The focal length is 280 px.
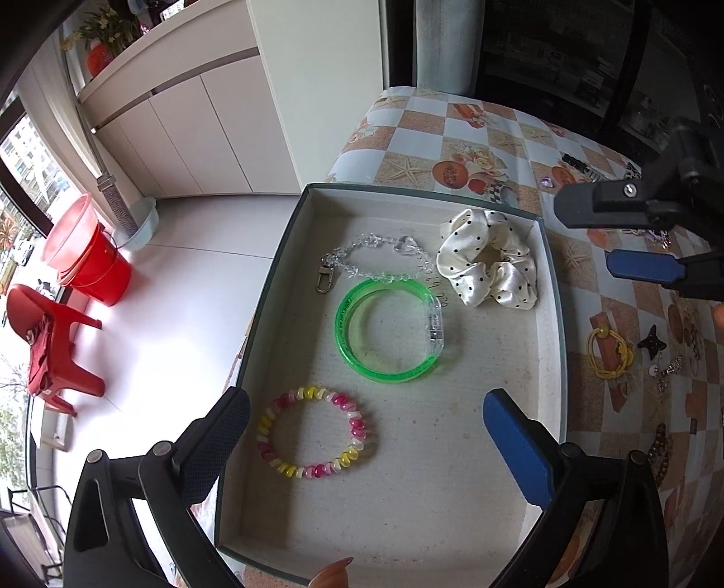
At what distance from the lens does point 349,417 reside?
0.170 m

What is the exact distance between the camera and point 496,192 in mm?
264

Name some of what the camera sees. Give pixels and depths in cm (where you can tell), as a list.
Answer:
- green bangle (389,330)
- box (550,290): 18.1 cm
- spiral bracelet (312,432)

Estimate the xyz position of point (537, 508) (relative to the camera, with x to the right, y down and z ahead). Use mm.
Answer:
(118, 137, 128)

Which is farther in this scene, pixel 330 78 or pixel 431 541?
pixel 330 78

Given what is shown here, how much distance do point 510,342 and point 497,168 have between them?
224mm

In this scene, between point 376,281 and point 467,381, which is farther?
point 376,281

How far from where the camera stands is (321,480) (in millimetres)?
159

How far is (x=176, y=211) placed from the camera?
1.120 m

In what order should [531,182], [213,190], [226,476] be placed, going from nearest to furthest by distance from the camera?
1. [226,476]
2. [531,182]
3. [213,190]

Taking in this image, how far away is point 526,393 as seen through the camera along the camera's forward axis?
0.176 meters

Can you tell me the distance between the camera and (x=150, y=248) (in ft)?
3.457

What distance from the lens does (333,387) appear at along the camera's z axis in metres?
0.185

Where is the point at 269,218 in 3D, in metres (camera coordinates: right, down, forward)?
(-0.378, -0.360, 1.019)

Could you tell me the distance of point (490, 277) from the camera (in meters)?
0.185

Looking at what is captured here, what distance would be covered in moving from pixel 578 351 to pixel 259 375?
0.256 metres

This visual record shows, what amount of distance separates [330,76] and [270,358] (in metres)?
0.555

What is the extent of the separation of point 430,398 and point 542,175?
0.315 m
